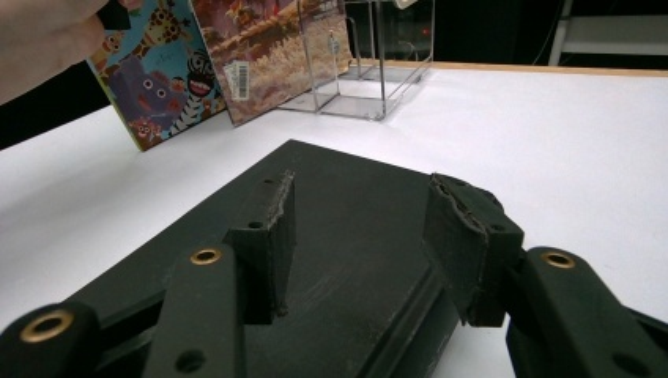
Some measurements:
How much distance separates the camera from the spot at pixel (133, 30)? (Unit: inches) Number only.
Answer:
12.9
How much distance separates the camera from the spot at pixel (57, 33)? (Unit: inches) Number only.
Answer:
9.7
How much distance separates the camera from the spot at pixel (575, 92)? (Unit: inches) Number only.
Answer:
12.9
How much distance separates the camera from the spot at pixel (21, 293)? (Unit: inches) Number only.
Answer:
8.7
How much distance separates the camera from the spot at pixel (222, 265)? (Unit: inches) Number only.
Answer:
2.7
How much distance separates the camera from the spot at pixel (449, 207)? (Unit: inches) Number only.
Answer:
3.5
